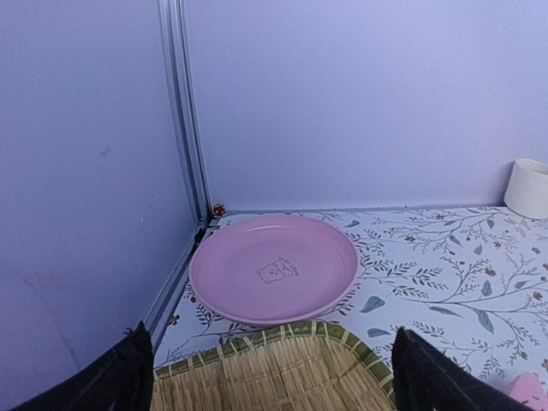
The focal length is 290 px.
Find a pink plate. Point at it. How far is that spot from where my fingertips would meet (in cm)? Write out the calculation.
Where the fingertips would meet: at (272, 349), depth ≈ 9.4 cm
Pink plate: at (280, 269), depth ≈ 35.0 cm
Ahead = object depth − fingertip depth = 35.0 − 9.4 = 25.6 cm
Right of the fingertips ≈ 1.0 cm
Down from the fingertips ≈ 3.0 cm
Total distance = √(ahead² + right² + down²) = √(25.6² + 1.0² + 3.0²) = 25.8 cm
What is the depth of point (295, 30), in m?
0.39
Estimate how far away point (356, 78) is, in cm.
41.4
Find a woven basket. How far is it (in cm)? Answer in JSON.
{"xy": [303, 364], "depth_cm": 21.6}
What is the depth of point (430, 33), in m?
0.36
